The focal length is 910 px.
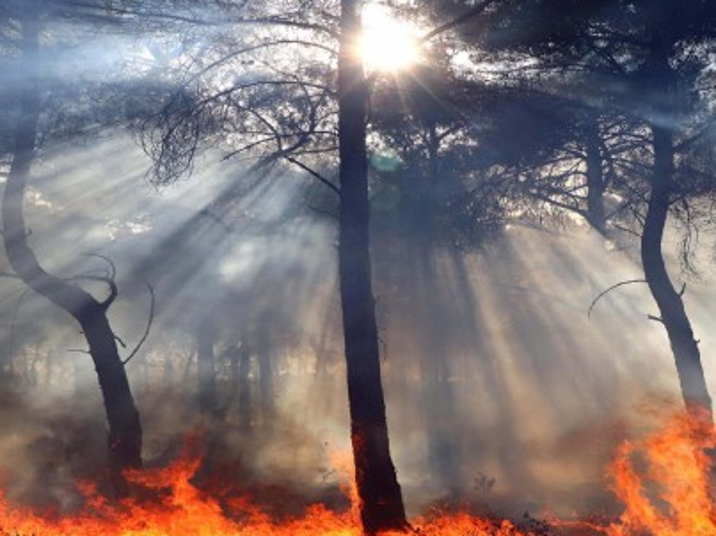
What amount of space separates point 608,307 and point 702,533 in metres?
24.9

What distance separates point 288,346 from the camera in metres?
38.3

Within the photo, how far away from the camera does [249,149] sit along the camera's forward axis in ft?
39.6

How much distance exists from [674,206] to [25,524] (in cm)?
1061

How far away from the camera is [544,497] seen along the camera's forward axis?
18042 millimetres

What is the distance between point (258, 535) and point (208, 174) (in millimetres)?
12325

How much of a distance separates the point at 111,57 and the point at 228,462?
40.3ft

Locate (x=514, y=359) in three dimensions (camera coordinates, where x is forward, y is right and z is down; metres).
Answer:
(29.23, 5.02, 2.94)

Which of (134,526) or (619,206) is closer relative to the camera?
(134,526)

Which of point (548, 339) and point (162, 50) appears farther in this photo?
point (548, 339)

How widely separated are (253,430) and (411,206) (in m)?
13.1

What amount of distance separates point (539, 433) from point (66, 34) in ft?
57.7

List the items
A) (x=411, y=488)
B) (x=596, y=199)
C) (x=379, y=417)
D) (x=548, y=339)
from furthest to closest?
(x=548, y=339)
(x=411, y=488)
(x=596, y=199)
(x=379, y=417)

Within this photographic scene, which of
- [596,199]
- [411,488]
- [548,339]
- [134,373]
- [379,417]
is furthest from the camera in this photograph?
[134,373]

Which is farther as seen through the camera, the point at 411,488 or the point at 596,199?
the point at 411,488

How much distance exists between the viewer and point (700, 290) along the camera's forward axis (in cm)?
3495

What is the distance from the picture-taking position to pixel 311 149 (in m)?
13.2

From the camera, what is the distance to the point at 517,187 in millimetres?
15456

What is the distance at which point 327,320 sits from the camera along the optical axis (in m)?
32.5

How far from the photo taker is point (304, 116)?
12.2 metres

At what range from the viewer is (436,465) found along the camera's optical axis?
24182 mm

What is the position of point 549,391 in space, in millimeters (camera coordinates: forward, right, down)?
(28812, 6082, 3913)

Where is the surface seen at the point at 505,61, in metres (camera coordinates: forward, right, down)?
(13.32, 2.15, -3.02)
